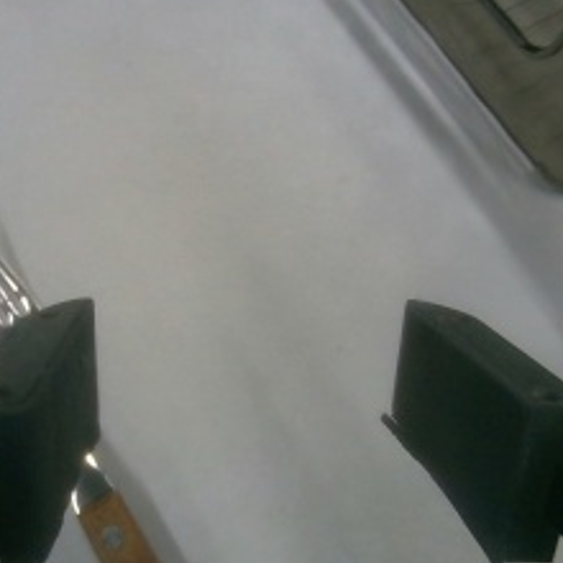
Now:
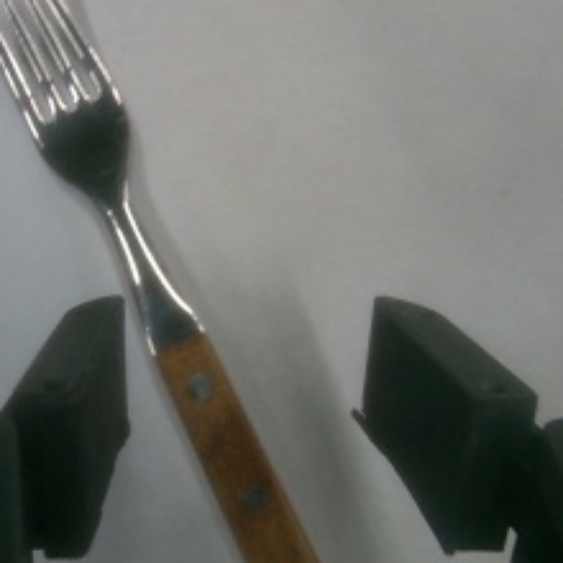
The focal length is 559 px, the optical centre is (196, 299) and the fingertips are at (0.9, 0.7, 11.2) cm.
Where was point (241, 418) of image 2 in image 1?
[149, 560]
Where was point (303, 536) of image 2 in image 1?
out of view
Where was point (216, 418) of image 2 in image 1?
[127, 562]
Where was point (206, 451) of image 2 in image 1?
out of view
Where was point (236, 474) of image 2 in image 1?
out of view
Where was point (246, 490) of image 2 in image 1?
out of view
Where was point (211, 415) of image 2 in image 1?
[123, 560]
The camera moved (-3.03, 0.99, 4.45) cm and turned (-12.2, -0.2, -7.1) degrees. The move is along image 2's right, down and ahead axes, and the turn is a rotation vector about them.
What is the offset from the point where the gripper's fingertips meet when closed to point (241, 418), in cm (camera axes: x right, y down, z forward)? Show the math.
Same point in image 1: (149, 560)
Lens distortion: small
With the camera's turn undone = (149, 560) rotated by (12.2, 0.2, 7.1) degrees = (132, 420)
Disparity in x = 132 - 241 = -109 px
Pixels from centre = 132 - 196 = -64 px
Depth = (focal length * move right - pixels from centre * move ahead) / disparity = (559 * (-3.03) - (-64) * 4.45) / (-109) = (-1693.77 - (-284.8)) / (-109) = -1408.97 / (-109) = 12.9 cm
Right of the camera = (x - centre x) * depth / focal length = (241 - 196) * 12.9 / 559 = 1.0 cm
Down from the camera = (y - centre y) * depth / focal length = (418 - 299) * 12.9 / 559 = 2.7 cm
From the fingertips = (right, down, depth) - fingertips = (1.0, 2.7, 12.9) - (0.9, 0.7, 11.2) = (0.1, 2.0, 1.7) cm
Between the fingers? no
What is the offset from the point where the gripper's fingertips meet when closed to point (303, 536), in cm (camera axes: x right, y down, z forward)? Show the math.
Same point in image 1: out of view, so can't triangulate
Depth by eye ~ 12.5 cm
Right of the camera = (x - centre x) * depth / focal length = (303 - 196) * 12.5 / 559 = 2.4 cm
Down from the camera = (y - centre y) * depth / focal length = (536 - 299) * 12.5 / 559 = 5.3 cm
From the fingertips = (right, down, depth) - fingertips = (2.4, 5.3, 12.5) - (0.9, 0.7, 11.2) = (1.5, 4.6, 1.3) cm
Between the fingers? no
